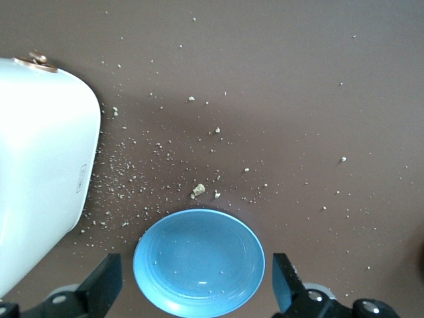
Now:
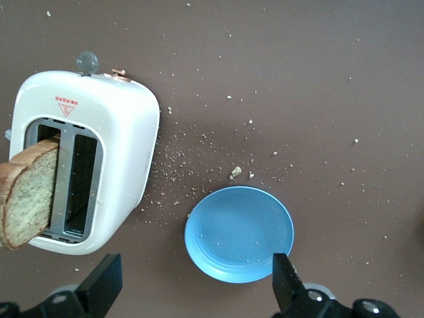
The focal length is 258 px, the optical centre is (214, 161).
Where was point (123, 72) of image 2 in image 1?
[43, 59]
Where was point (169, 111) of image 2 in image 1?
[115, 112]
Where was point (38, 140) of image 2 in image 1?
out of view
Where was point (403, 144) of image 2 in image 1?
[397, 165]
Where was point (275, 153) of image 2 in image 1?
[246, 169]
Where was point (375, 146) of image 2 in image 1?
[365, 166]
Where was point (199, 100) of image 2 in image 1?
[154, 100]
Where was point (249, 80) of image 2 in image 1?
[217, 78]
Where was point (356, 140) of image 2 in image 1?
[344, 159]
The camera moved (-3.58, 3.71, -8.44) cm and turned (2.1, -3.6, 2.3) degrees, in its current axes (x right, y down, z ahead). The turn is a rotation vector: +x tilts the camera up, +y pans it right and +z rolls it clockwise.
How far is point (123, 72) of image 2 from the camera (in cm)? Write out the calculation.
Match in image 1: (43, 59)
Lens distortion: small
With the camera's turn undone = (43, 59) rotated by (-2.1, 3.6, -2.3) degrees = (64, 80)
Parallax in x = 64 − 123 = -59 px
Pixels from centre = 64 − 214 = -150 px
Depth = (focal length × move right − pixels from centre × move ahead) ÷ parallax = (258 × (-3.58) − (-150) × (-8.44)) ÷ (-59) = (-923.64 − 1266) ÷ (-59) = -2189.64 ÷ (-59) = 37.1 cm
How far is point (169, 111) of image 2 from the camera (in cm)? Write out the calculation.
Match in image 1: (115, 112)
Lens distortion: small
With the camera's turn undone = (115, 112) rotated by (-2.1, 3.6, -2.3) degrees = (132, 126)
Parallax in x = 132 − 169 = -37 px
Pixels from centre = 132 − 214 = -82 px
Depth = (focal length × move right − pixels from centre × move ahead) ÷ parallax = (258 × (-3.58) − (-82) × (-8.44)) ÷ (-37) = (-923.64 − 692.08) ÷ (-37) = -1615.72 ÷ (-37) = 43.7 cm
